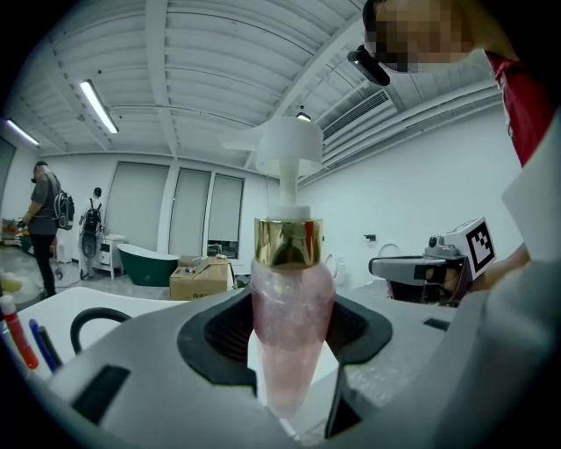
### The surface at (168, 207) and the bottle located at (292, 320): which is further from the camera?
I'd go with the surface at (168, 207).

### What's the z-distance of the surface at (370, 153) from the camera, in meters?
Looks like 1.969 m.

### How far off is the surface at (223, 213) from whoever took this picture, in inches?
I'd estimate 124.7 in.

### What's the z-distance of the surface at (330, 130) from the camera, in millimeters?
I'd estimate 1890 mm.

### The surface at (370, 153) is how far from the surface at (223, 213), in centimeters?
I'd say 346.4 cm.

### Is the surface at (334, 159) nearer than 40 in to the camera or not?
no

